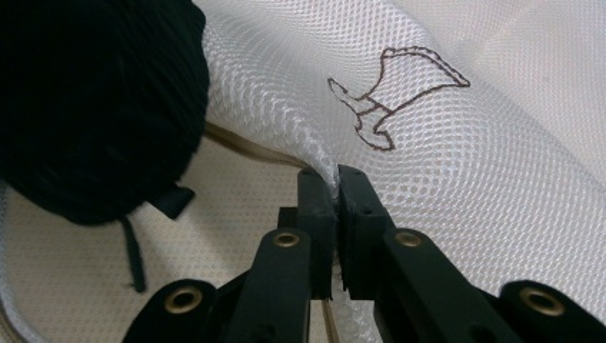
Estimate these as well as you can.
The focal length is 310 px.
How far is the bag at 458,165 from where the picture was taken? (in cm)
17.3 centimeters
Guess how far the spot at 205,249 is from the lens. (in cm)
16.6 centimeters
Work out how far the spot at 469,100 is from the camera's viewpoint. (in cm)
19.8 centimeters
Which lies at a shorter distance from the camera: the spot at 240,67 or the spot at 449,225?
the spot at 240,67
Based on this photo, what's the distance between the spot at 240,67 and the spot at 449,225? (in cm)
13.1 centimeters
Please determine how far apart the spot at 205,249 and the bag at 458,165 are. (in cm)
14.6 centimeters
Is it more than 30 centimeters from the camera to the spot at 247,187?
no
